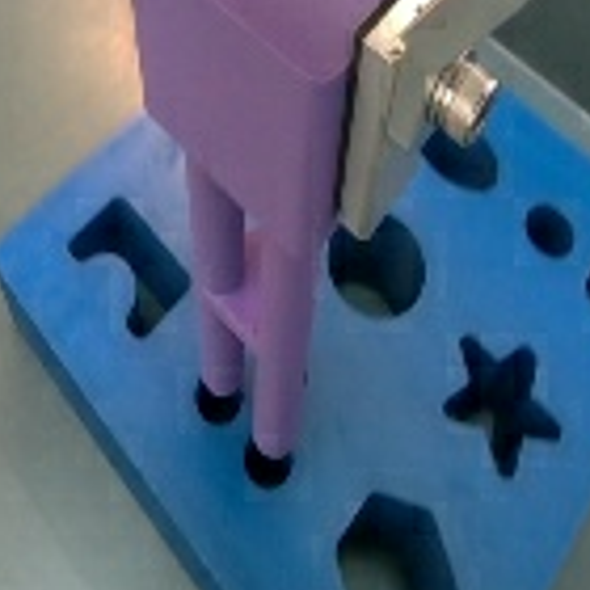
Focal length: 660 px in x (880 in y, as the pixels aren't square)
In camera coordinates, the spot at pixel (162, 48) has a depth of 132 mm.
The spot at pixel (394, 179) appears at a camera distance of 129 mm.
Of the spot at pixel (94, 35) and the spot at pixel (398, 103), the one sitting further away is the spot at pixel (94, 35).
